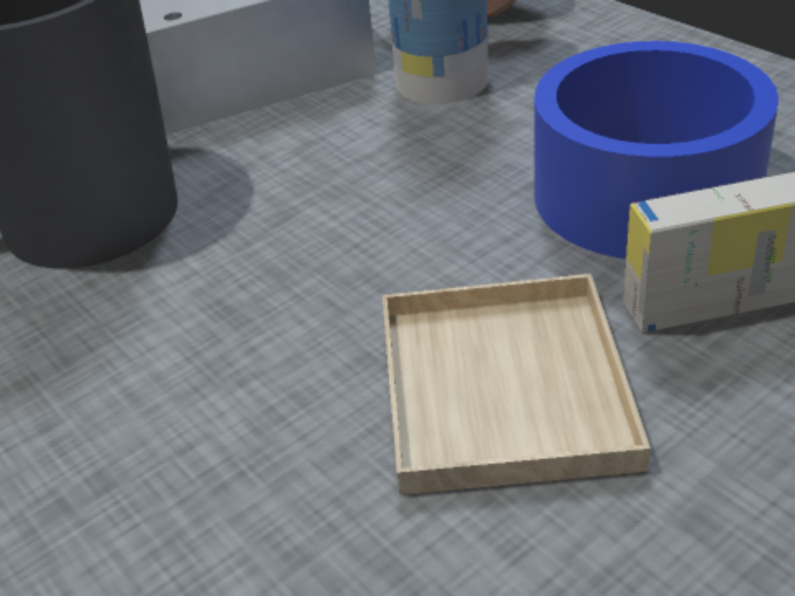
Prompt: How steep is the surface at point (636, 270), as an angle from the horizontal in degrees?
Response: 90

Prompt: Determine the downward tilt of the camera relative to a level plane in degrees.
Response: 39

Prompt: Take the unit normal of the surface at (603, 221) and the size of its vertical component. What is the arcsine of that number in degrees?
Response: 0

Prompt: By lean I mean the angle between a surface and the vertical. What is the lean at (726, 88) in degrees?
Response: 0

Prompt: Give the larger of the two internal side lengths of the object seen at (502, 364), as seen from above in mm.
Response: 85

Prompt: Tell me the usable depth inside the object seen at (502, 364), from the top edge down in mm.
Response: 9

